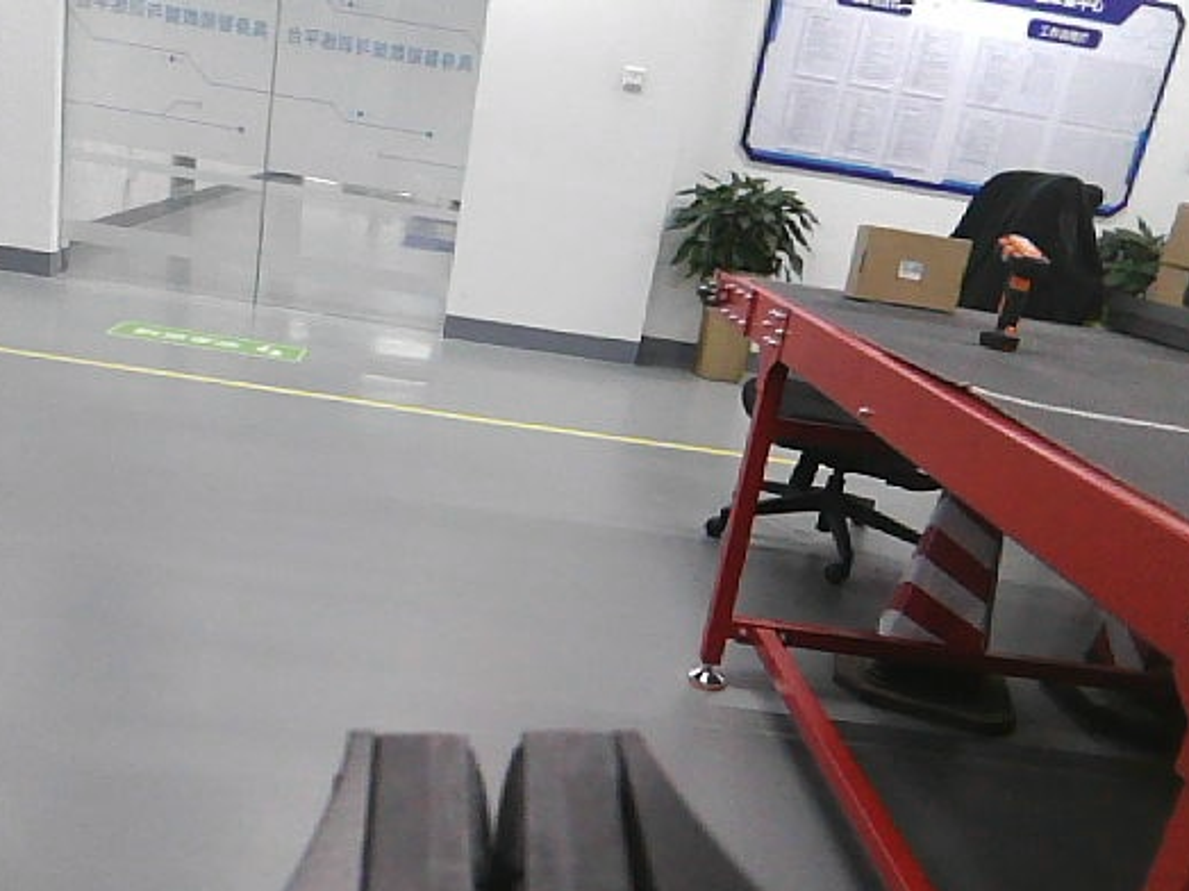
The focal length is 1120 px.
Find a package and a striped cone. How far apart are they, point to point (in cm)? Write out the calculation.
Package: pixel (899, 267), depth ≈ 231.8 cm
Striped cone: pixel (940, 603), depth ≈ 222.9 cm
Gap across the image ≈ 68.6 cm
Depth gap = 231.8 − 222.9 = 8.9 cm
Total distance = √(gap across the image² + depth gap²) = √(68.6² + 8.9²) = 69.2 cm
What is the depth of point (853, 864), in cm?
174.1
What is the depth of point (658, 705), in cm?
213.0
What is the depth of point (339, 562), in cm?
256.2
